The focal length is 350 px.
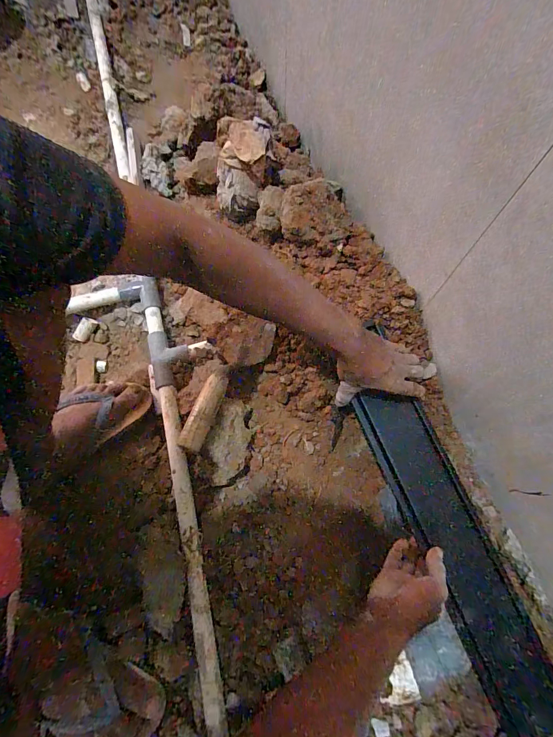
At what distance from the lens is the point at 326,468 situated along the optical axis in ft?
1.957

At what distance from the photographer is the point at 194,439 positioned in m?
0.503

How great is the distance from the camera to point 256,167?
0.579m

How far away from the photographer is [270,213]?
602 millimetres

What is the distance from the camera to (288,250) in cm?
61.1

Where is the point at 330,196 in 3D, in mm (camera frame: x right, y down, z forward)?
(91, -293, 603)

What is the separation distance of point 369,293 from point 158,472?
1.499 ft

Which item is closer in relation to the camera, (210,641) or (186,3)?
(210,641)

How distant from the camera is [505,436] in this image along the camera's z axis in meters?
0.537

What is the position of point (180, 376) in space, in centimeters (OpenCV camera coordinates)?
(-16.1, 1.4, 59.3)

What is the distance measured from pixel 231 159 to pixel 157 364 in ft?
1.193

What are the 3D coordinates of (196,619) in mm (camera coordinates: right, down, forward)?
(-107, 336, 473)

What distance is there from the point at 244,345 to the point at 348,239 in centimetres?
25.5

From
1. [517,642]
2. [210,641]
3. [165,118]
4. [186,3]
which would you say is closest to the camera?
[210,641]

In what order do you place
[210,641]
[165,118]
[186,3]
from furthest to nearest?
[186,3]
[165,118]
[210,641]

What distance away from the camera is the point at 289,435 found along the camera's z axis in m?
0.567

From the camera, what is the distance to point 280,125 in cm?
79.1

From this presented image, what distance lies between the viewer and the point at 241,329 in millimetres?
589

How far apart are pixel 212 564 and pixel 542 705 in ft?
1.611

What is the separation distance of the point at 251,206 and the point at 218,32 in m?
0.641

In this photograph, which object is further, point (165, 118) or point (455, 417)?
point (165, 118)

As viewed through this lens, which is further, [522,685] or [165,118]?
[165,118]

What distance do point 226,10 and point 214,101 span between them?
505 millimetres
